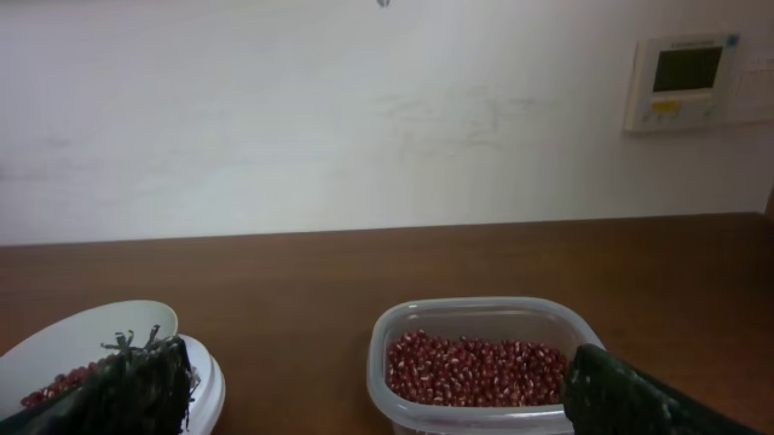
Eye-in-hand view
The gap from the gripper tips to the bowl at x=63, y=346 is around 34 centimeters.
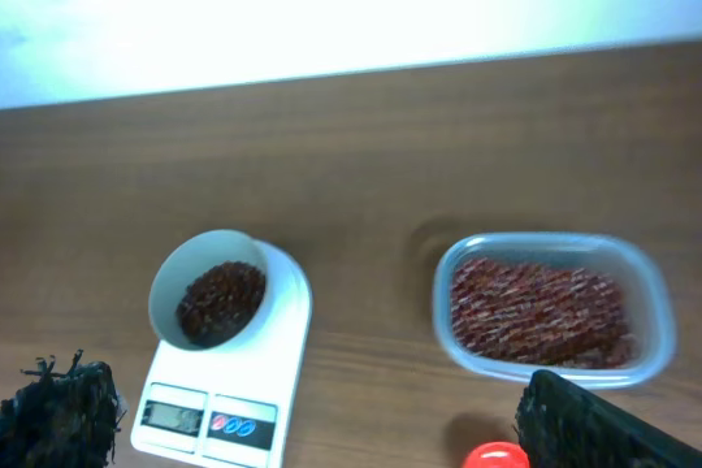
The gap from the gripper tips to the bowl at x=603, y=254 is around 33 centimeters.
